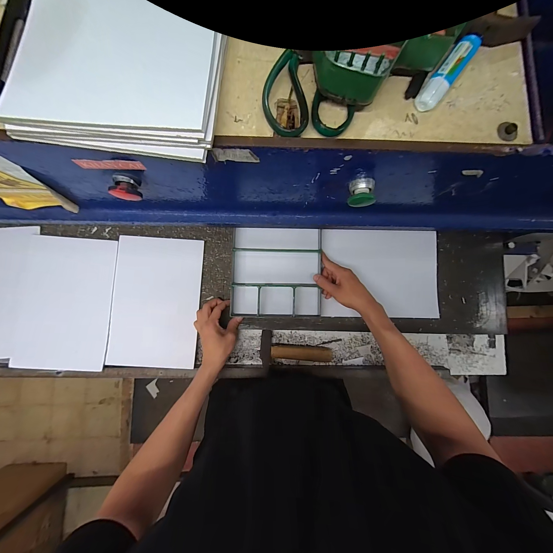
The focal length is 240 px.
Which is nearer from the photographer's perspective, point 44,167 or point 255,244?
point 44,167

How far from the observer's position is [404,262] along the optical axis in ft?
1.873

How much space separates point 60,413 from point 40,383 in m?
0.218

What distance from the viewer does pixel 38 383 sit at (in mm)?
1399

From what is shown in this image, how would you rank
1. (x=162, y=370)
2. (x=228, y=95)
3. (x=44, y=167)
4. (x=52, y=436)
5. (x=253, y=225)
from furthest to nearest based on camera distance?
(x=52, y=436)
(x=162, y=370)
(x=253, y=225)
(x=44, y=167)
(x=228, y=95)

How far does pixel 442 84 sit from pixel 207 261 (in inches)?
19.49

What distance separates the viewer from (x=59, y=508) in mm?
1300

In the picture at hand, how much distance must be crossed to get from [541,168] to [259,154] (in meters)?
0.350

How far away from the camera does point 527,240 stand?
63.4 cm

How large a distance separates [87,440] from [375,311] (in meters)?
1.933

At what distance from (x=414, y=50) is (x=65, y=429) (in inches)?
85.25

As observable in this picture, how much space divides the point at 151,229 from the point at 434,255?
0.685m

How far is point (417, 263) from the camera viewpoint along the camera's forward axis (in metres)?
0.566

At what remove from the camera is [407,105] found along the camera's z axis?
27.2cm

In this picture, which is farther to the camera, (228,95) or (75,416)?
(75,416)

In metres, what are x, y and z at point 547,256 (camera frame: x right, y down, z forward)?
(1.116, -0.081, 0.972)

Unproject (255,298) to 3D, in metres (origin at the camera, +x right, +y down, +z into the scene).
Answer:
(-0.048, 0.051, 0.533)

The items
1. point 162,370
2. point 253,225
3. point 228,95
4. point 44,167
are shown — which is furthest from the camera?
point 162,370

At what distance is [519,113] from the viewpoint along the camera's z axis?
0.270m

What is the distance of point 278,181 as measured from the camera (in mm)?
331

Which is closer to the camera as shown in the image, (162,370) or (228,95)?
(228,95)

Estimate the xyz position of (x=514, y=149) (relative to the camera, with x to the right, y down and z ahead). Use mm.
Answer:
(260, -138, 257)

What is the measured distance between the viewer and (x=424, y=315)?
0.564m
